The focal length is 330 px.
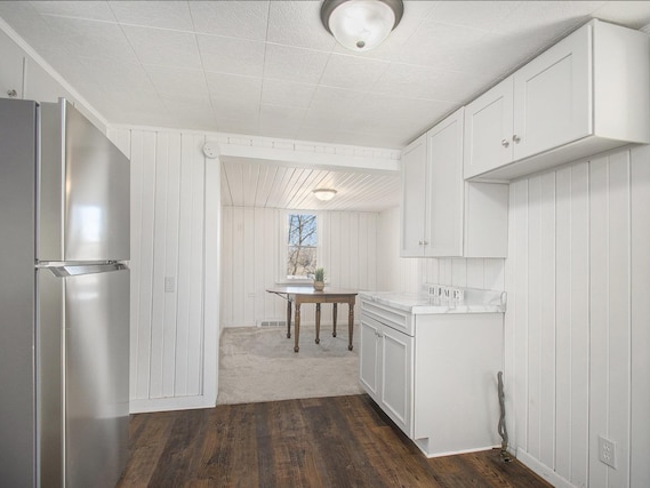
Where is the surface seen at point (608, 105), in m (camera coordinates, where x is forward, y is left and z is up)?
(1.44, -1.20, 0.59)

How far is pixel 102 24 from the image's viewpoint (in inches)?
58.8

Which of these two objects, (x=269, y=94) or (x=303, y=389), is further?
(x=303, y=389)

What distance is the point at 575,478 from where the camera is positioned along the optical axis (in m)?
1.76

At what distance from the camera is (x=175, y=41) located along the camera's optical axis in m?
1.61

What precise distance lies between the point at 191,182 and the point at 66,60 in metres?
1.15

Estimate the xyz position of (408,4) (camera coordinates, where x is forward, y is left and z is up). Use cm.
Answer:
(137, -34, 98)

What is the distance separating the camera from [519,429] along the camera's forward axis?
83.4 inches

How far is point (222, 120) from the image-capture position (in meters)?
2.57

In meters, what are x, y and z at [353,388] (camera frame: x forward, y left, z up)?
(3.23, -0.28, -1.40)

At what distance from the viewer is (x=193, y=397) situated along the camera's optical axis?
2.73 meters

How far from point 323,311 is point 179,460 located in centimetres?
460

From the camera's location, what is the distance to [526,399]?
6.82ft

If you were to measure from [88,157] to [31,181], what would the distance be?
0.29 meters

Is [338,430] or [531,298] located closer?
[531,298]

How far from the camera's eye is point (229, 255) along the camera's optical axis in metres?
6.14

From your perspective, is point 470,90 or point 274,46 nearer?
point 274,46

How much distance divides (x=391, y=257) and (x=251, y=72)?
16.3 ft

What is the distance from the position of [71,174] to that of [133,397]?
217cm

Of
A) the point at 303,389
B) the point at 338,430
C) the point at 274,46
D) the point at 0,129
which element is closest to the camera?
the point at 0,129

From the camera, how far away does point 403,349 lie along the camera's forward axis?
224cm

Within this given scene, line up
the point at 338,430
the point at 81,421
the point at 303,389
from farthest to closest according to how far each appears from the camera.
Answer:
the point at 303,389, the point at 338,430, the point at 81,421

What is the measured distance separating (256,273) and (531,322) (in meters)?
4.93
